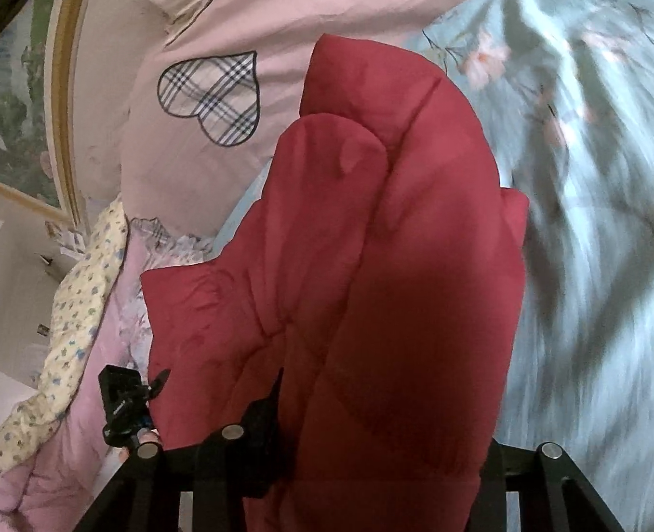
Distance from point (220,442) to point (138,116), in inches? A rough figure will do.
The distance is about 25 inches.

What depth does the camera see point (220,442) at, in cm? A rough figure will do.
Roughly 7 centimetres.

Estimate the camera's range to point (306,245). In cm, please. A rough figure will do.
12 centimetres from the camera.

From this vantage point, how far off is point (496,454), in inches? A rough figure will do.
Estimated at 2 inches.

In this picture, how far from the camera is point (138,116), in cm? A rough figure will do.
Its depth is about 46 centimetres.

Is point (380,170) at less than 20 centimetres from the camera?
Yes.

